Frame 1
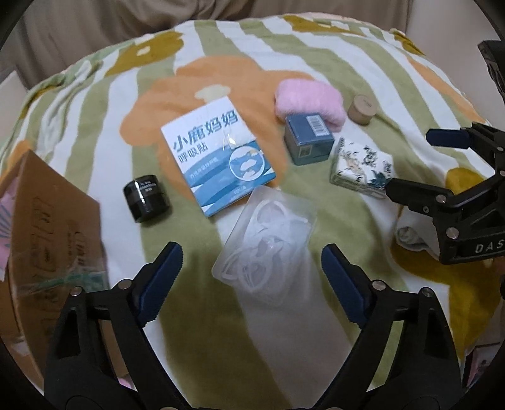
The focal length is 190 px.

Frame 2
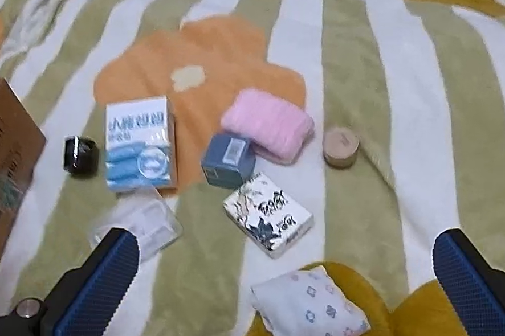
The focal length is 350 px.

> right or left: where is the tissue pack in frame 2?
Left
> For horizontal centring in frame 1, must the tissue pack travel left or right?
Left
